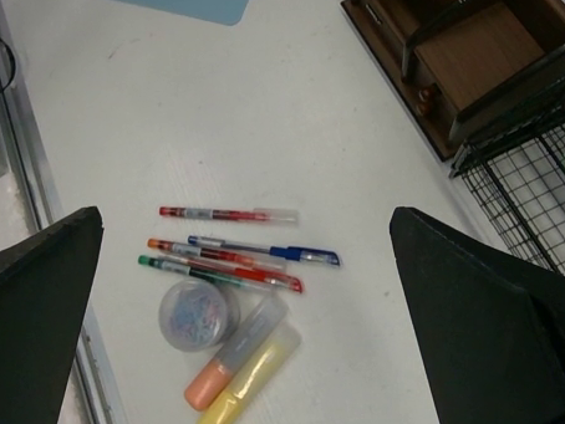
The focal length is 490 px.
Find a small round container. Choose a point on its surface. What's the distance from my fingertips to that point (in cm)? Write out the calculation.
Where the fingertips would meet: pixel (244, 221), depth ≈ 14.9 cm
Small round container: pixel (199, 311), depth ≈ 41.9 cm
Ahead = object depth - fingertip depth = 41.9 - 14.9 = 27.0 cm
Right of the fingertips ≈ -4.2 cm
Down from the fingertips ≈ 12.1 cm
Straight-line distance = √(ahead² + right² + down²) = √(27.0² + (-4.2)² + 12.1²) = 29.9 cm
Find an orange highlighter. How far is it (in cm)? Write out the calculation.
Position in the image: (268, 313)
Edges: (190, 405), (280, 300)
Apparent size = √((280 - 190)² + (405 - 300)²) = 138 px
Actual size ≈ 11.9 cm
Depth = focal length · actual size / apparent size = 490 · 11.9 / 138 = 42.3 cm
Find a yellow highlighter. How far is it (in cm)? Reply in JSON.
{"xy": [258, 371], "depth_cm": 42.5}
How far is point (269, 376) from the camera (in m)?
0.426
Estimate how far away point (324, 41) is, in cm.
51.8
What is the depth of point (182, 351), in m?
0.412
